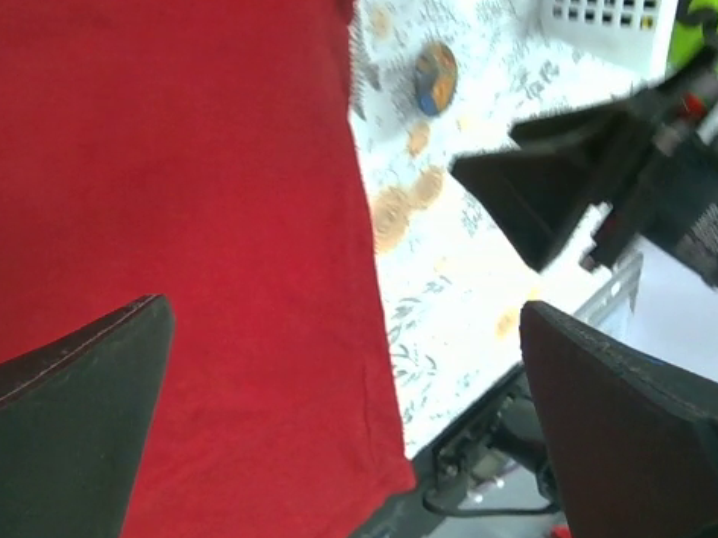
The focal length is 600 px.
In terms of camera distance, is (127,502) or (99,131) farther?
(99,131)

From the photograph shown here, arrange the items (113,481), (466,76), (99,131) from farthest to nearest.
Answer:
1. (466,76)
2. (99,131)
3. (113,481)

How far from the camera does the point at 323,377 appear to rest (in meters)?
0.387

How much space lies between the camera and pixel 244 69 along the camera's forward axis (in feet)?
0.868

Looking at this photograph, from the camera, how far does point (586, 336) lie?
115 millimetres

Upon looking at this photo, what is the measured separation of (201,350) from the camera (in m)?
0.309

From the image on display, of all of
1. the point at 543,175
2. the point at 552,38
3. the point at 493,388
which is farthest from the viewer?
the point at 493,388

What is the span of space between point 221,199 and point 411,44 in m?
0.148

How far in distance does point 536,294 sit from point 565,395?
474mm

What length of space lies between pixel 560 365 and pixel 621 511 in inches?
1.27

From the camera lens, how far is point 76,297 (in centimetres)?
25.1

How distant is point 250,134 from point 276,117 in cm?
1.6

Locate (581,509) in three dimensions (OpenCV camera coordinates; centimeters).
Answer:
(4.2, 4.5, 11.4)

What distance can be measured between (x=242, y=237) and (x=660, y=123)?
0.194 meters

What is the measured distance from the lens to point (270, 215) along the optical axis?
30.7 cm

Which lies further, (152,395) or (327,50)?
(327,50)

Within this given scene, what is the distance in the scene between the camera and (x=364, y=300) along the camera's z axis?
388 mm

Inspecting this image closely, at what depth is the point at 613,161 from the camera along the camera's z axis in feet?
0.787

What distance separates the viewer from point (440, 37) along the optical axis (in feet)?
1.166

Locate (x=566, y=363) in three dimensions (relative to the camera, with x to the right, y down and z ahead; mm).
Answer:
(41, 19, 120)

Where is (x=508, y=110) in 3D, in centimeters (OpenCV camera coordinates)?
(11.0, -11.7, 43.4)

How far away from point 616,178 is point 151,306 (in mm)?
191

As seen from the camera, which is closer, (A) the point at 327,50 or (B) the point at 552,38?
(A) the point at 327,50
